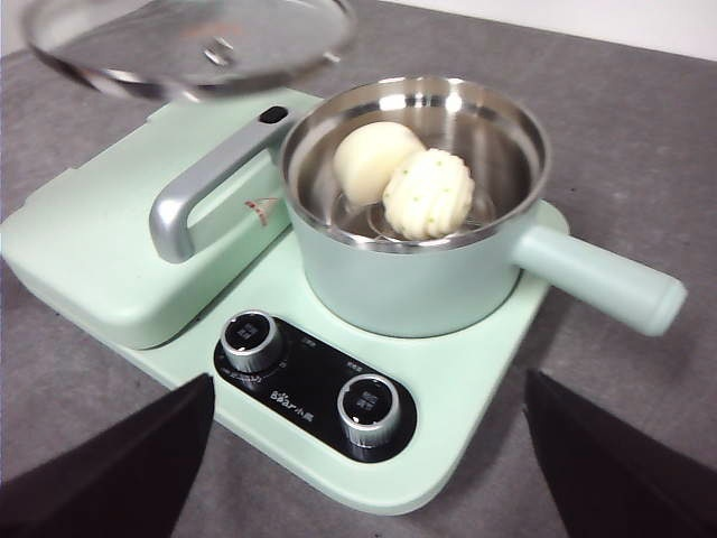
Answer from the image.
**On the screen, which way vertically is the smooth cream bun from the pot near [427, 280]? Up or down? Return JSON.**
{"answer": "up"}

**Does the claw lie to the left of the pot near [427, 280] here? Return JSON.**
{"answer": true}

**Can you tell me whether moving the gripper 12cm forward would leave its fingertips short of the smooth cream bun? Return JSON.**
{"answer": true}

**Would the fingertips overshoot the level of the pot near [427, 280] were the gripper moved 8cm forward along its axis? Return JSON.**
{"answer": false}

